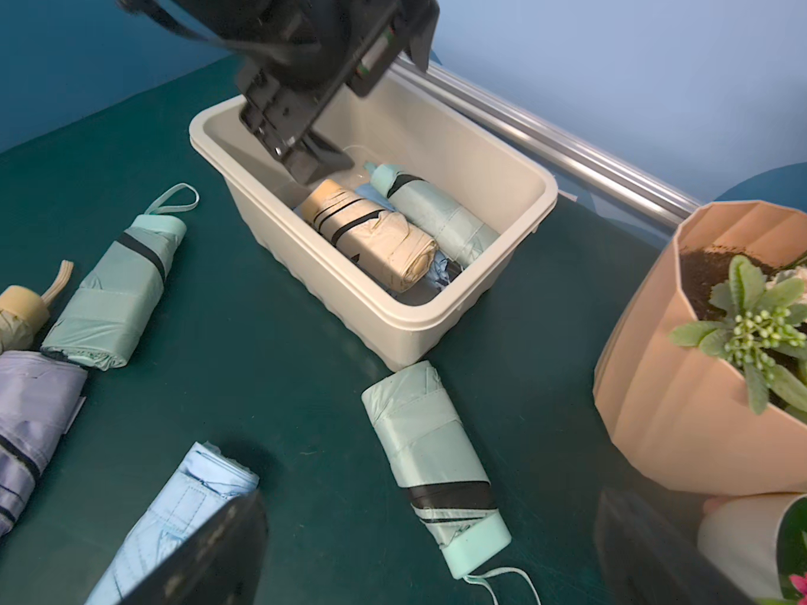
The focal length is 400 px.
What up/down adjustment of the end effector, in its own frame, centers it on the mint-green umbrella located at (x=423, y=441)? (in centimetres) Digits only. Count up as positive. -17
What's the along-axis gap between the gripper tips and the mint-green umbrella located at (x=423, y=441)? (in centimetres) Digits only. 19
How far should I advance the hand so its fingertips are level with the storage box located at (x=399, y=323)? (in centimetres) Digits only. 18
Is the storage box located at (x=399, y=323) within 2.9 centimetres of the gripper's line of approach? No.
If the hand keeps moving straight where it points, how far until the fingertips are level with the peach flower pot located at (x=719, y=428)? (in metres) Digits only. 0.14
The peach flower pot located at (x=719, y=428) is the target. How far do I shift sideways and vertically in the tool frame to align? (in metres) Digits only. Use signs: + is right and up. [+0.19, -0.10]
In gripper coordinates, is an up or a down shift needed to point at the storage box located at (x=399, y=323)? down
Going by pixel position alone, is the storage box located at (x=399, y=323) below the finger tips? No.
